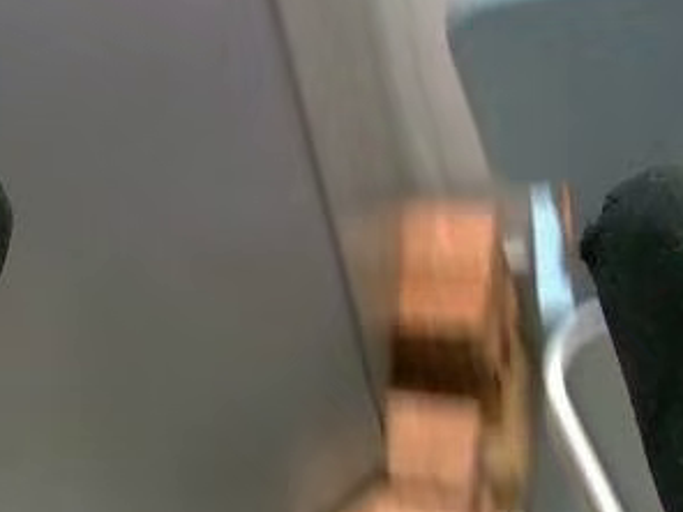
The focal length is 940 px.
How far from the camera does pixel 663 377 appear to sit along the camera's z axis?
92 mm

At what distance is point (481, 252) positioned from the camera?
38.90 inches

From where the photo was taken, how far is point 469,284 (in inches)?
37.82

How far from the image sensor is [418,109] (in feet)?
3.346

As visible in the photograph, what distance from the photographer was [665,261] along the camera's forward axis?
3.58 inches

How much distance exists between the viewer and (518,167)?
0.625 meters

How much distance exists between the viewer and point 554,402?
1.889 feet

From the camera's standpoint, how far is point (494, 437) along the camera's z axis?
3.057 ft
